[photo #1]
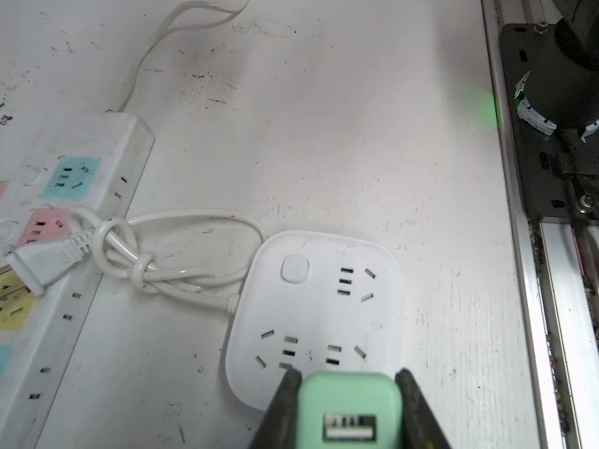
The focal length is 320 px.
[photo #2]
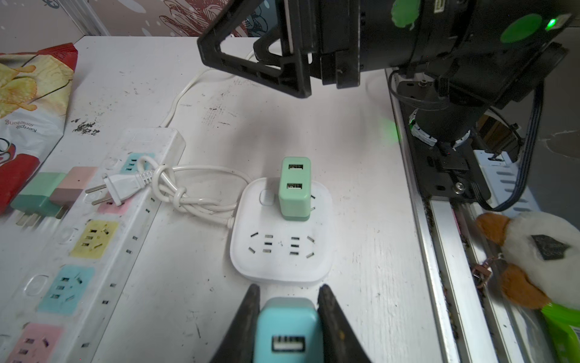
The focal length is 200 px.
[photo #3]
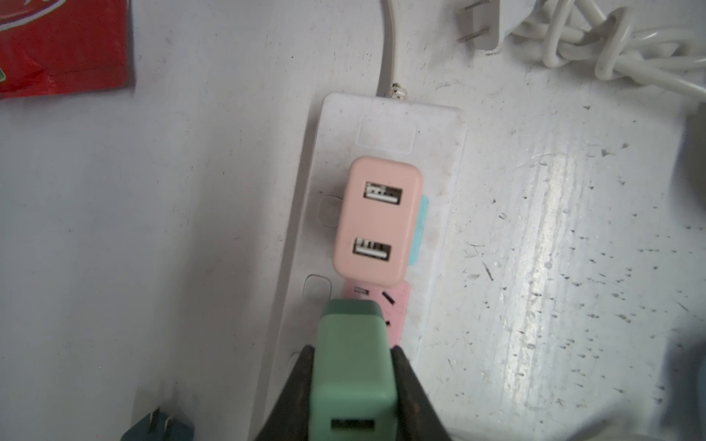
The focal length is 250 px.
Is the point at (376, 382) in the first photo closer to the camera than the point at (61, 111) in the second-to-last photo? Yep
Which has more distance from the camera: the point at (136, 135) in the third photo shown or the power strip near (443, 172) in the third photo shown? point at (136, 135) in the third photo shown
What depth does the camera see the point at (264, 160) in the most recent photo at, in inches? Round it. 7
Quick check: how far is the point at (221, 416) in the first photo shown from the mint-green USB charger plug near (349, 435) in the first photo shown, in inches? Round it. 6
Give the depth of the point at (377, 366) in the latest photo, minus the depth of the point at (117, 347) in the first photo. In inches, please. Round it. -6
